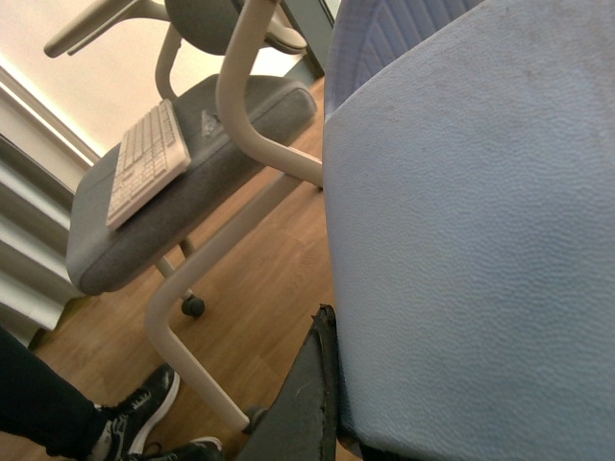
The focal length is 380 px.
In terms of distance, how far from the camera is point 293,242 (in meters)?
1.122

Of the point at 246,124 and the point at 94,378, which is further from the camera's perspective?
the point at 94,378

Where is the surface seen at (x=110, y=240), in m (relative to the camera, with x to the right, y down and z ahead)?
(-0.262, 0.006, 0.510)

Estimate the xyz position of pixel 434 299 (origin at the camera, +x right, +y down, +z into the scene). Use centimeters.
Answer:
(2.1, 1.0, 6.2)

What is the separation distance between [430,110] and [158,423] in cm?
100.9

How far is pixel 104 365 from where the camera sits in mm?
1223

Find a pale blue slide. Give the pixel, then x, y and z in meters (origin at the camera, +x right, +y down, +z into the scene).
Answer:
(471,241), at (0.026, 0.001, 0.059)

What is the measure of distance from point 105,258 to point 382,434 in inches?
20.77

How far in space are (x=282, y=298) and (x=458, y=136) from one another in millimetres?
920

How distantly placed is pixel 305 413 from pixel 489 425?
0.028 m

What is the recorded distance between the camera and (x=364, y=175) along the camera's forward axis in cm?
7.2

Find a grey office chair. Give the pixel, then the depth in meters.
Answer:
(184, 183), 0.497 meters

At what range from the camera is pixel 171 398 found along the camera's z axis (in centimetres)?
87.6

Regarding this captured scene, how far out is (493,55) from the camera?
0.061m

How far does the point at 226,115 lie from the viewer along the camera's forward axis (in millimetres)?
429

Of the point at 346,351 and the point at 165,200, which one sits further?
the point at 165,200

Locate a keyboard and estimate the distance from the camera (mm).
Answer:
(145,163), 553 mm

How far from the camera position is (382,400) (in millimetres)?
66

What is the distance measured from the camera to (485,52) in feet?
0.201

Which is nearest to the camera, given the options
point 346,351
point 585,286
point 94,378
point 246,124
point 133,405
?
point 585,286
